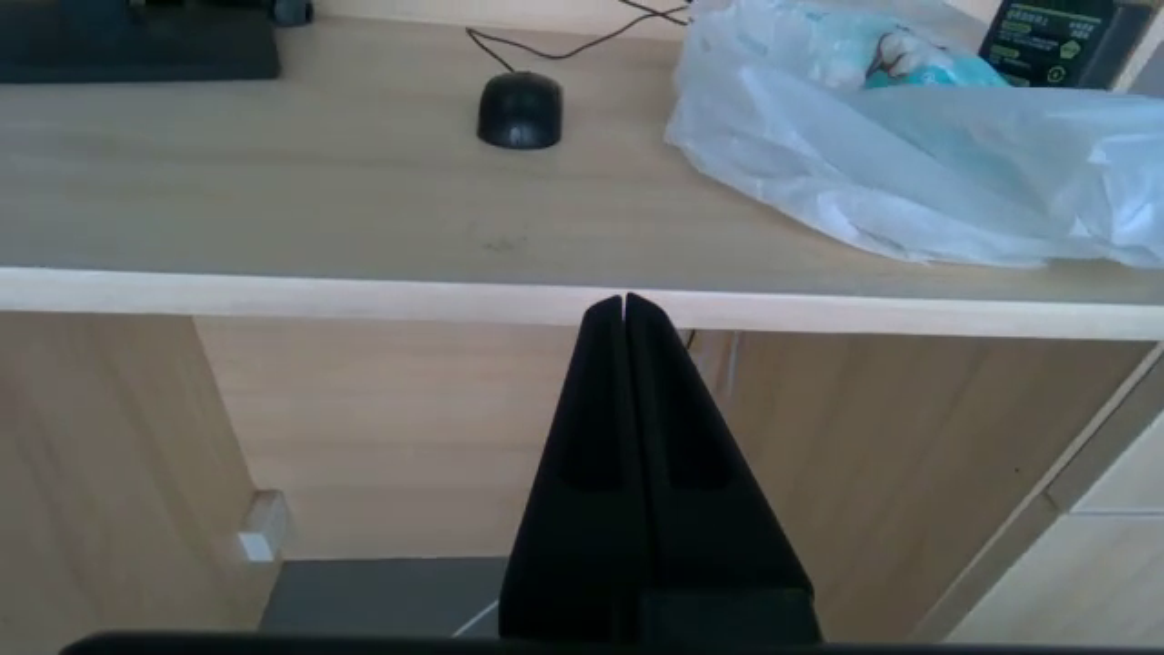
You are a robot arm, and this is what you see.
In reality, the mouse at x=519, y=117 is 50 mm wide.
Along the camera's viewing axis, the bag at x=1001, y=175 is 260 mm out.
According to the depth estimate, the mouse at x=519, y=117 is 346 mm from the camera.
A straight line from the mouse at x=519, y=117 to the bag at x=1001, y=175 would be 244 mm long.
